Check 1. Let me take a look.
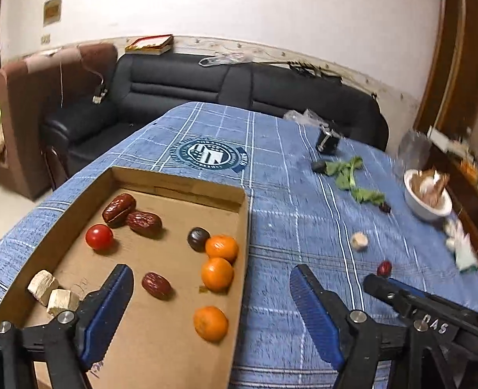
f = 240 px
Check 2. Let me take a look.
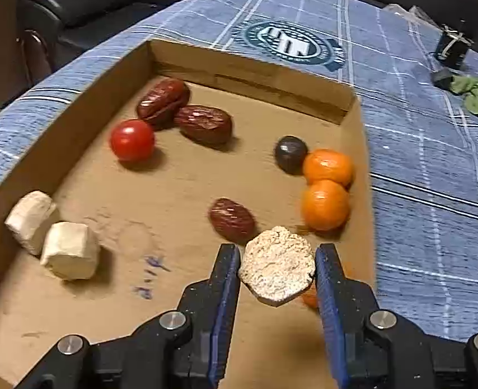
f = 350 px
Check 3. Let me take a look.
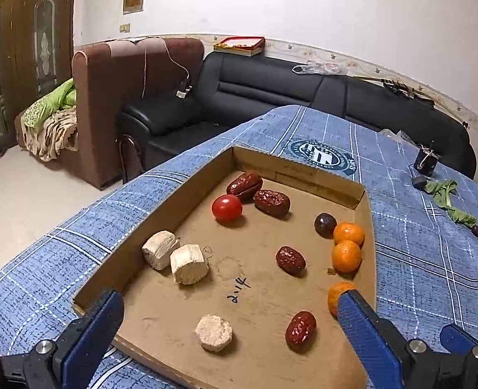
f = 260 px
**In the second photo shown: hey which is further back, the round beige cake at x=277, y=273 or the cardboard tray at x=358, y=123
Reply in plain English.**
The cardboard tray is further away.

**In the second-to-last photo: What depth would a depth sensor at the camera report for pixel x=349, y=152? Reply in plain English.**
About 26 centimeters.

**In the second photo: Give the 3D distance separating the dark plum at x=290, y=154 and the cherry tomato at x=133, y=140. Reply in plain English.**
It comes to 11 centimeters.

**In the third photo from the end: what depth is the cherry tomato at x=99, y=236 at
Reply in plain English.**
23 centimeters or so.

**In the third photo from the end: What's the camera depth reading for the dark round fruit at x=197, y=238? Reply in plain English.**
Roughly 27 centimeters.

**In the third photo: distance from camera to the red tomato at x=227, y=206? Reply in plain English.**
I'd estimate 27 centimeters.

